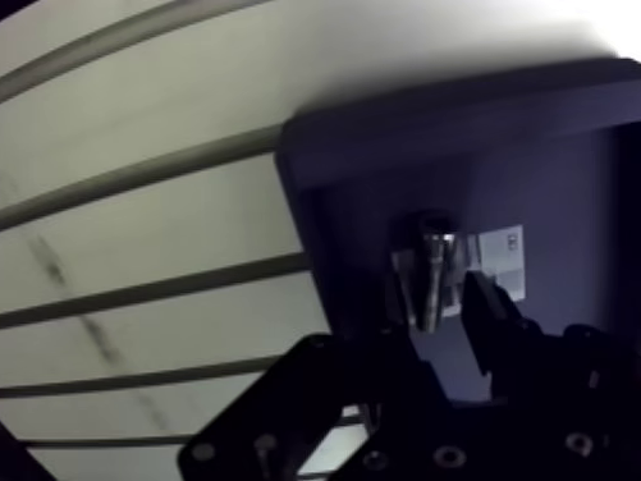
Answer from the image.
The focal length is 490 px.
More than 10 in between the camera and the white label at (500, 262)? no
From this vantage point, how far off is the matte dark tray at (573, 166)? about 6.2 in
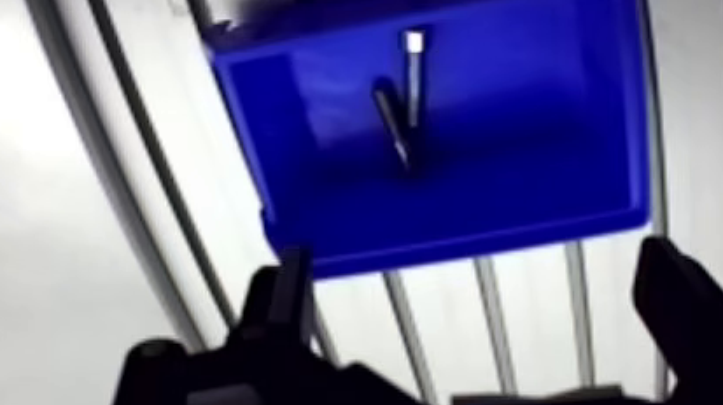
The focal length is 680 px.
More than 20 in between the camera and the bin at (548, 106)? no
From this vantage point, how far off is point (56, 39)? about 11.9 in
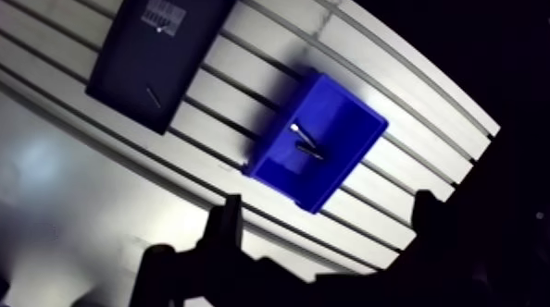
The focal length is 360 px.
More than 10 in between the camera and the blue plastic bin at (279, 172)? yes
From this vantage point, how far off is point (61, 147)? about 18.3 in
